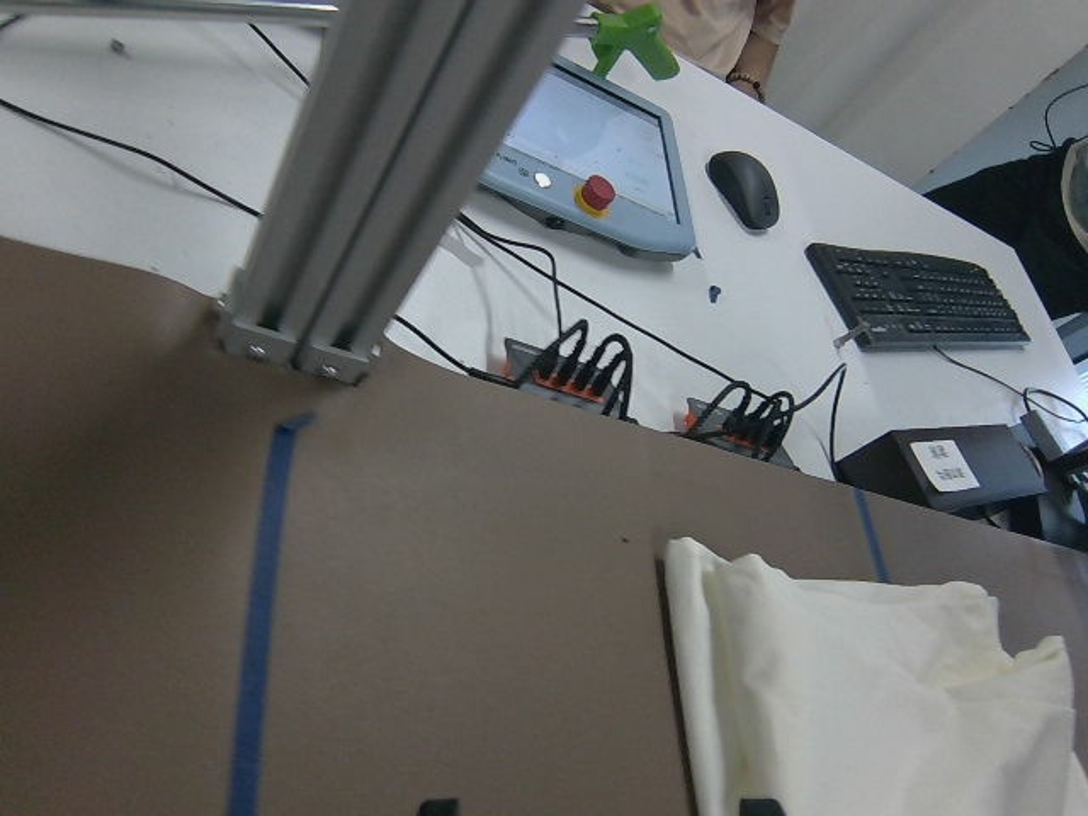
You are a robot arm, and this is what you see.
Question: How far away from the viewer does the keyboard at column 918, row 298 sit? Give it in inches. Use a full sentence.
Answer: The distance between the lens and the keyboard at column 918, row 298 is 40 inches.

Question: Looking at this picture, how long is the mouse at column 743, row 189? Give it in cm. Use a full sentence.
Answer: The estimate for the length of the mouse at column 743, row 189 is 11 centimetres.

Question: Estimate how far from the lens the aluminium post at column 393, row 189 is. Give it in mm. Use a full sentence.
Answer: The range from the camera to the aluminium post at column 393, row 189 is 290 millimetres.

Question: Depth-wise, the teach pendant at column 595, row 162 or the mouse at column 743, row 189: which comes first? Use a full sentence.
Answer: The teach pendant at column 595, row 162 and the mouse at column 743, row 189 differ in depth, and the closer of them is the teach pendant.

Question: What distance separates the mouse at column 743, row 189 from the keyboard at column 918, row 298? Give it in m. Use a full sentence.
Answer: The distance separating the mouse at column 743, row 189 and the keyboard at column 918, row 298 is roughly 0.30 metres.

